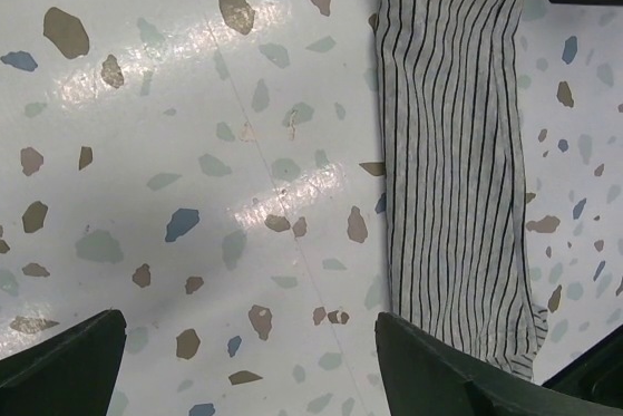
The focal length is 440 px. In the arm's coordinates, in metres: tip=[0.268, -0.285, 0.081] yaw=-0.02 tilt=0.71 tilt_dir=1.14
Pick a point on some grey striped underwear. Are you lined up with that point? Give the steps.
Grey striped underwear: at (456, 190)
Where the gripper would land if it went straight down: (208, 273)
Offset right in the picture ~ 0.138 m
Offset up in the picture ~ 0.039 m
Picture right, in the arm's axes = (cos(yaw), sin(yaw)) = (cos(-0.02), sin(-0.02)) = (1.000, -0.020)
Picture up, in the arm's axes = (-sin(yaw), cos(yaw)) = (0.020, 1.000)
Move = offset right * picture right + offset up * picture up = 0.138 * (1.000, -0.020) + 0.039 * (0.020, 1.000) = (0.139, 0.036) m
Target = tip + move = (0.268, -0.285) + (0.139, 0.036) = (0.407, -0.249) m
Distance to move = sqrt(0.139**2 + 0.036**2) = 0.144 m
Lined up (within 0.02 m)? 0.144 >= 0.02, so no
